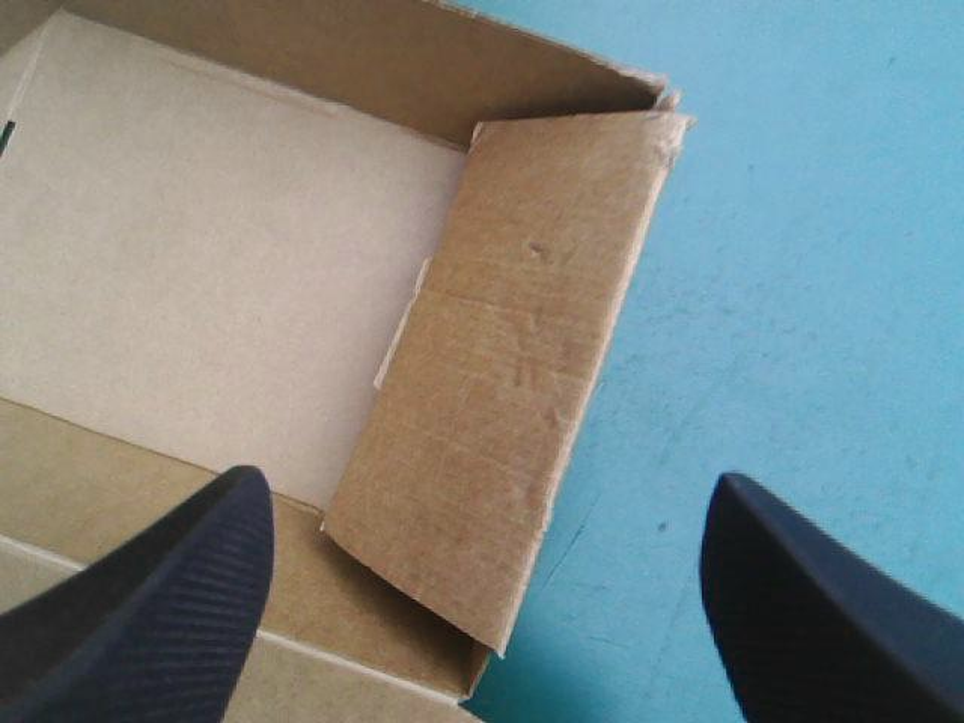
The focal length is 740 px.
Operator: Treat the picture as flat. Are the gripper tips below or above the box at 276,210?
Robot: below
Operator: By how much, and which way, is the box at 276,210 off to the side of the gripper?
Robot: 3.8 inches to the left
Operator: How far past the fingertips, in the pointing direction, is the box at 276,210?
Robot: 9.4 inches
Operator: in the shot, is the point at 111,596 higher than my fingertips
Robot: no
